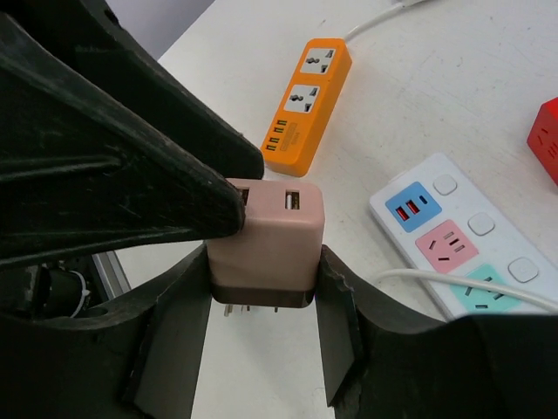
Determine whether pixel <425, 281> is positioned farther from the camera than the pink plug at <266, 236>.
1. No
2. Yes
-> 2
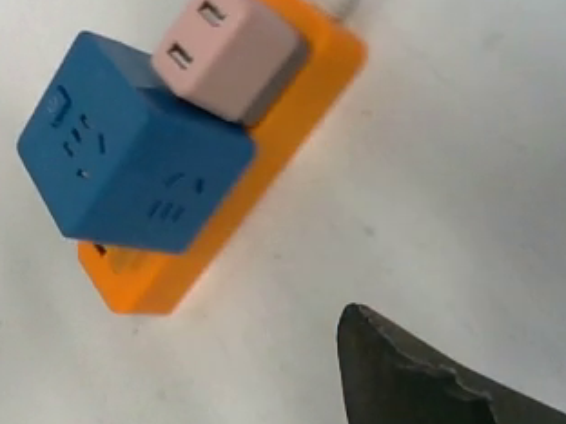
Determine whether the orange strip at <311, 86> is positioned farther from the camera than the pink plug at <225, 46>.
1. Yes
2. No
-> 1
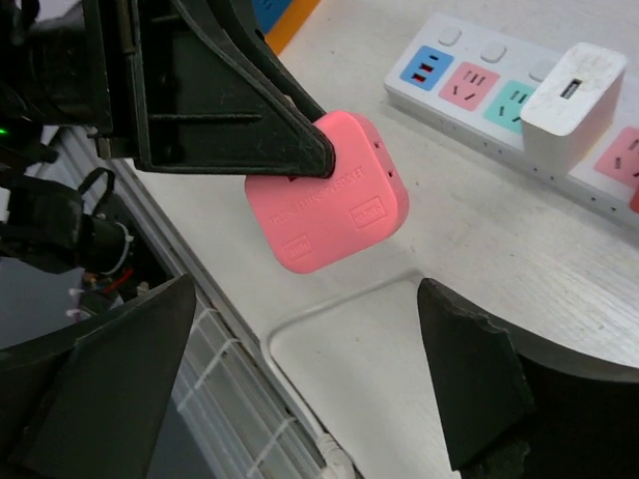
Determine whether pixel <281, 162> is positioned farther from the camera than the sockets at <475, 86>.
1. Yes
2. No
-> 2
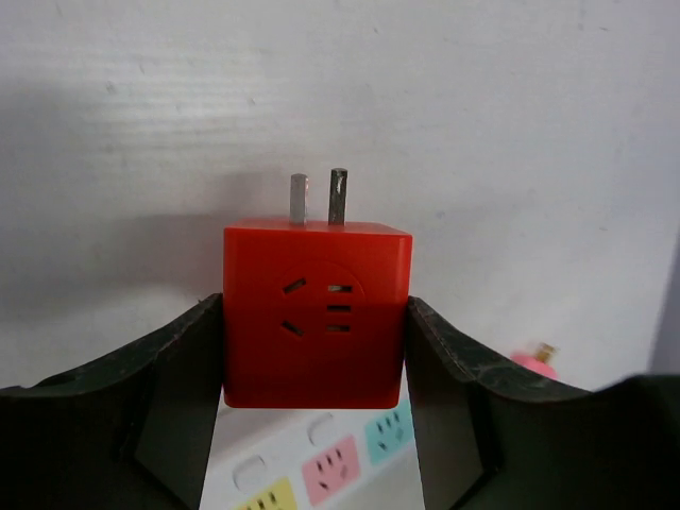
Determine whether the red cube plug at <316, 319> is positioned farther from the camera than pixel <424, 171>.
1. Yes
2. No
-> 2
